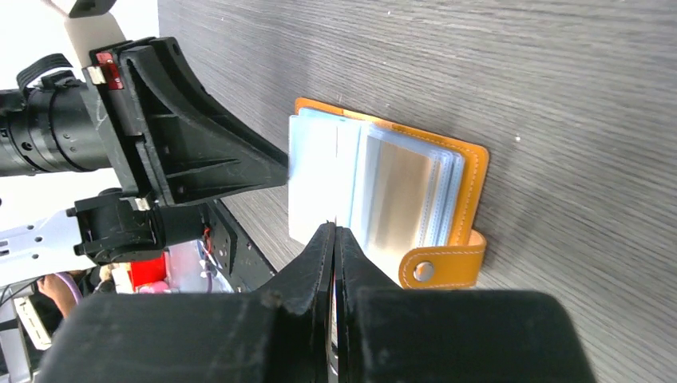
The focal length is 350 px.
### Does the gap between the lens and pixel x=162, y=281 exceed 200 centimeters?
No.

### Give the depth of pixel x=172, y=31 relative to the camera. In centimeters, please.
50.0 centimeters.

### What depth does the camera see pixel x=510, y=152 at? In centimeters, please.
14.9 centimeters.

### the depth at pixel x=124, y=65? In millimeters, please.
186 millimeters.

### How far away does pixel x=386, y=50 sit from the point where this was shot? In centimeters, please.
19.4 centimeters.

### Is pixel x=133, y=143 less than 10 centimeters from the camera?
No.

